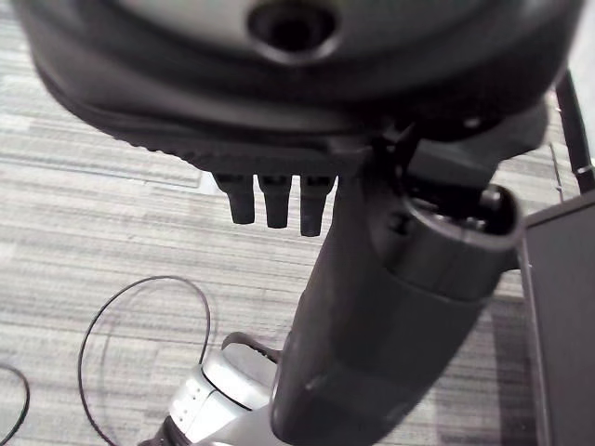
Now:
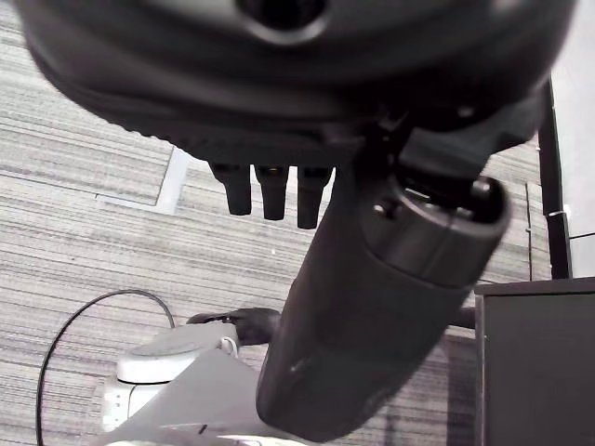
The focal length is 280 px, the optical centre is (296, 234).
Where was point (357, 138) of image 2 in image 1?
on the gripper
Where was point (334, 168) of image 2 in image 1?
on the gripper
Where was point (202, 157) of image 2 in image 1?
on the gripper
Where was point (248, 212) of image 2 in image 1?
on the gripper
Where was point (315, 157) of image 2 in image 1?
on the gripper
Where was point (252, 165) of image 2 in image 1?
on the gripper
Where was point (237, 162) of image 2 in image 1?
on the gripper
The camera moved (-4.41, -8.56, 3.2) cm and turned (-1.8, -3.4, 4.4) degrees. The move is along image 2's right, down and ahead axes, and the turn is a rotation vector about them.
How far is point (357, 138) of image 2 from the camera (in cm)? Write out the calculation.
Same point in image 1: it moves with the camera, so can't triangulate
Estimated depth ≈ 6.4 cm
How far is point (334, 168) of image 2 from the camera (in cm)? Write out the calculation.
Same point in image 1: it moves with the camera, so can't triangulate
Estimated depth ≈ 11.4 cm
